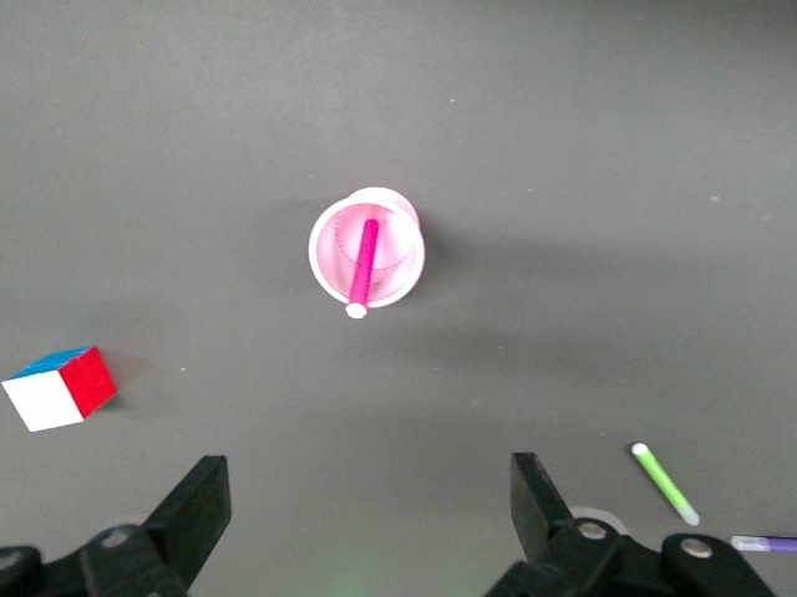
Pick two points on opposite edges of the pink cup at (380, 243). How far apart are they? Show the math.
Actual span ≈ 9.2 cm
Opposite edges: (315, 276), (419, 225)
Span in the image = √((419 − 315)² + (276 − 225)²) = 116 px
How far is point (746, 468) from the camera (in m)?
0.551
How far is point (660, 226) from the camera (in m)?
0.462
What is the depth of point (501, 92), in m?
0.427
